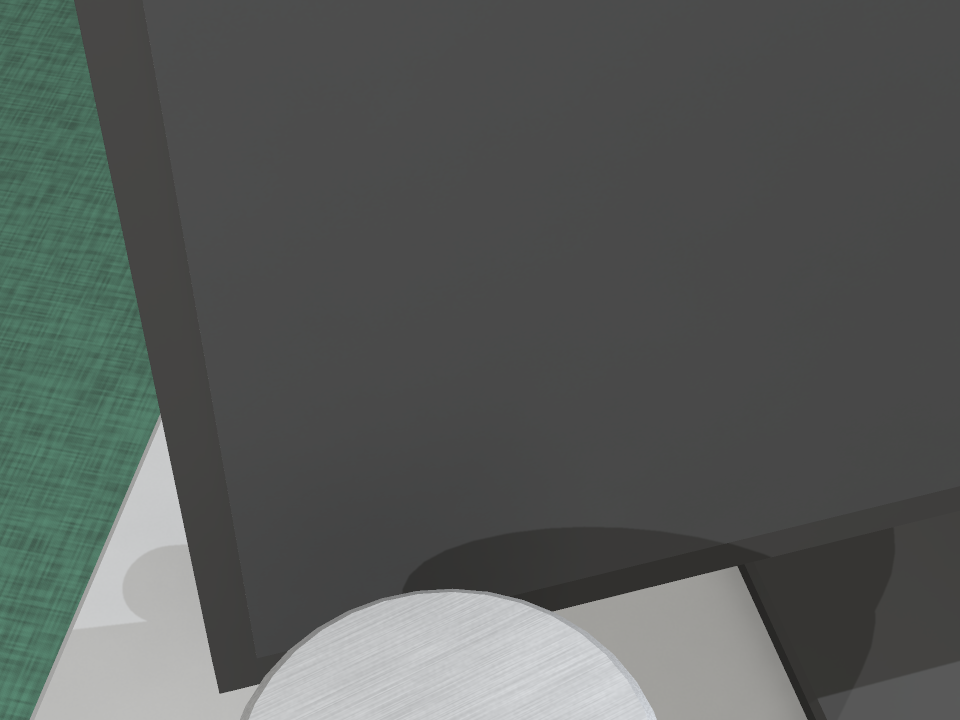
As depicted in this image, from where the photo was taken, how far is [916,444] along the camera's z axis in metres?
0.40

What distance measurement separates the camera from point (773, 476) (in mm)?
390

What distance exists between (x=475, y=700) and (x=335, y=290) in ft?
0.24

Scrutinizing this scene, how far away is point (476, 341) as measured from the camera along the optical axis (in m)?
0.33

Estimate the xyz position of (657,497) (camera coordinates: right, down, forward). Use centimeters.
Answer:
(3.7, 2.8, 38.3)

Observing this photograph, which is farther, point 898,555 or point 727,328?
point 898,555

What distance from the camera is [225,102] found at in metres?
0.27

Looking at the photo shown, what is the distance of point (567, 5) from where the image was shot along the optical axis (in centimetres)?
27.7

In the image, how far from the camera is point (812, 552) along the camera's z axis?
50.6cm

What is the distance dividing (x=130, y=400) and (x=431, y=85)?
60.13 inches

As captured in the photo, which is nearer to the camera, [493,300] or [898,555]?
[493,300]

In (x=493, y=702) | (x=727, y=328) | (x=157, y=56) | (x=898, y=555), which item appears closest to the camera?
(x=157, y=56)

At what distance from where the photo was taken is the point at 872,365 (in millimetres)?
370

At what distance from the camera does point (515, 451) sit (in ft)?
1.17

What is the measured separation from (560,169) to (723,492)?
111 mm

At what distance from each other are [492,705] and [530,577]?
0.08 metres

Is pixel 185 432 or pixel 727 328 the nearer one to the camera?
pixel 185 432

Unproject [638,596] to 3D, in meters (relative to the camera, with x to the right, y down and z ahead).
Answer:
(0.044, 0.065, 0.509)

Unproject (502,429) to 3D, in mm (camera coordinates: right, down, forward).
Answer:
(4, 13, 351)

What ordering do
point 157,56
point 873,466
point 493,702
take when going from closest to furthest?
point 157,56, point 493,702, point 873,466

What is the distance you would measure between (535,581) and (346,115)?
14.4 centimetres

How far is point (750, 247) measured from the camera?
33.2cm
